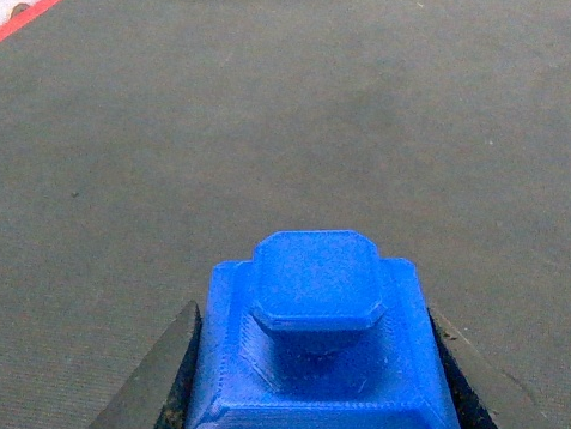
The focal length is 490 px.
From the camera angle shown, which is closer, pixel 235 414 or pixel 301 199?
pixel 235 414

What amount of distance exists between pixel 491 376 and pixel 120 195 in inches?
15.08

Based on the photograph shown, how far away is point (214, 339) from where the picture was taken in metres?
0.082

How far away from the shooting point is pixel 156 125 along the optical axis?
1.649 feet

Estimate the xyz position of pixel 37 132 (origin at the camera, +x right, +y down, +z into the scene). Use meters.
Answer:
(-0.259, -0.086, 0.497)

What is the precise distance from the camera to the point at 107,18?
75.6 centimetres

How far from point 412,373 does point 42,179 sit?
0.436 m

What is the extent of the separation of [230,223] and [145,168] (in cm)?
11.6

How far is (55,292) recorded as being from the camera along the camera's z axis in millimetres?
332

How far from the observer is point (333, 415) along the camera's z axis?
70 mm

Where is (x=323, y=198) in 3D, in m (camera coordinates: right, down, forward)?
(0.032, -0.014, 0.408)

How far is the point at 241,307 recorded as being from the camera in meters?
0.086

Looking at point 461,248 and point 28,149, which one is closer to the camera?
point 461,248

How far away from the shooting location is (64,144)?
0.478 m

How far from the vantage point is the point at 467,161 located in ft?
1.472

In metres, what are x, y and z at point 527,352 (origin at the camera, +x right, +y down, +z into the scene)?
(0.146, 0.084, 0.294)

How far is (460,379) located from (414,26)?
2.374ft

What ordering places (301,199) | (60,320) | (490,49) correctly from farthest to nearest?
1. (490,49)
2. (301,199)
3. (60,320)

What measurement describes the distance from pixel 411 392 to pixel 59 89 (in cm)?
60.6

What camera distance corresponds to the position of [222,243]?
36.8cm

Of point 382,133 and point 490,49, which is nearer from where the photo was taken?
point 382,133

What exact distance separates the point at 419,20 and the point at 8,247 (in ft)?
2.091

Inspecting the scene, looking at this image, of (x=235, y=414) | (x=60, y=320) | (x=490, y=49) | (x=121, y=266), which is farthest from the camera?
(x=490, y=49)
